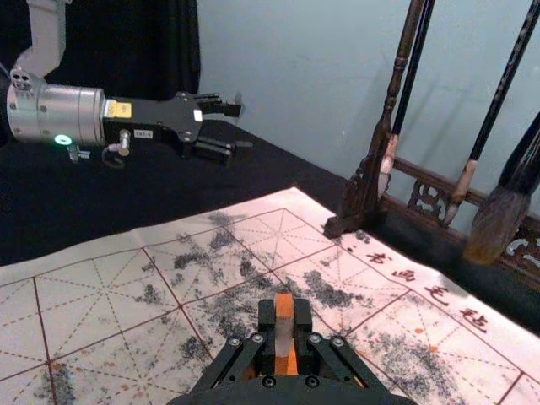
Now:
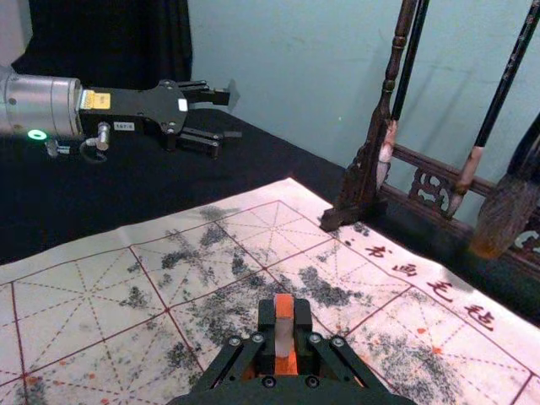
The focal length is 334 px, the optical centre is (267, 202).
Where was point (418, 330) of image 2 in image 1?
[416, 330]
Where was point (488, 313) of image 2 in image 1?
[481, 316]
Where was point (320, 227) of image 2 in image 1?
[323, 234]
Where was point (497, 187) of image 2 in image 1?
[489, 198]
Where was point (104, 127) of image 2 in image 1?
[125, 134]
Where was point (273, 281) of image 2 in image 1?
[280, 283]
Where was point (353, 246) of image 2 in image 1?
[355, 253]
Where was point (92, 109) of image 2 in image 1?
[115, 117]
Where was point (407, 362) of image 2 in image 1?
[405, 358]
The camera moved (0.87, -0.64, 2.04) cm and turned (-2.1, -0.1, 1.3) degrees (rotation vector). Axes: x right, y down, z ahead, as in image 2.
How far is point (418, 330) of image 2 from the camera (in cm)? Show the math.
Same point in image 1: (416, 330)
Lens distortion: small
Corrected for the turn = (416, 330) rotated by (2.1, 0.1, -1.3) degrees = (417, 313)
Parallax in y = 313 - 330 = -17 px
Pixels from centre = 313 - 202 = 111 px
Depth = (focal length * move down - pixels from centre * move ahead) / parallax = (334 * (-0.64) - 111 * 2.04) / (-17) = (-213.76 - 226.44) / (-17) = -440.2 / (-17) = 25.9 cm
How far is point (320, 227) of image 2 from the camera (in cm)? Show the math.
Same point in image 1: (323, 234)
Lens distortion: small
Corrected for the turn = (323, 234) rotated by (2.1, 0.1, -1.3) degrees = (324, 220)
Parallax in y = 220 - 227 = -7 px, too small to triangulate
Depth ≈ 39.0 cm
